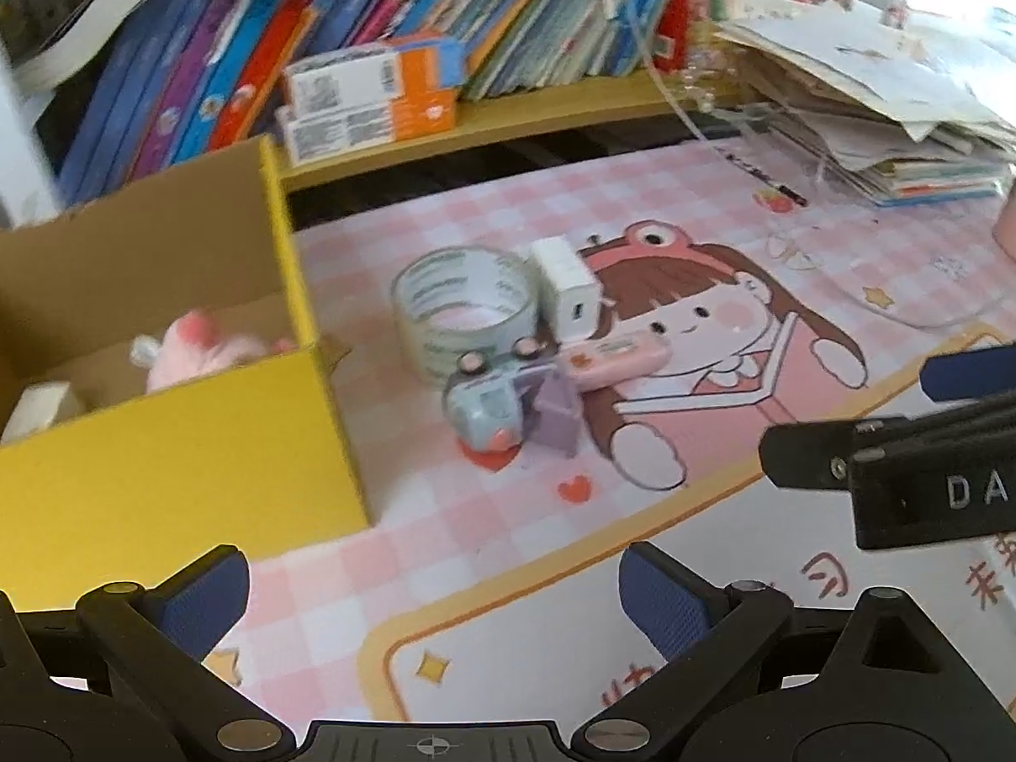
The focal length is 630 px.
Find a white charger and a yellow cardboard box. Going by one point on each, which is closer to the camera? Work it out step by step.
White charger: at (568, 293), depth ≈ 35.2 cm
Yellow cardboard box: at (116, 484), depth ≈ 22.9 cm
Depths: 22.9 < 35.2
Answer: yellow cardboard box
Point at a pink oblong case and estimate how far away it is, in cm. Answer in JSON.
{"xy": [615, 357], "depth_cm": 34.1}
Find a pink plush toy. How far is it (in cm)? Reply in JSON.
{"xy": [197, 348], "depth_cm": 28.1}
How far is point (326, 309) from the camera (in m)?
0.42
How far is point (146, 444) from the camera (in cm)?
21.9
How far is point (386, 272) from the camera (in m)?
0.45
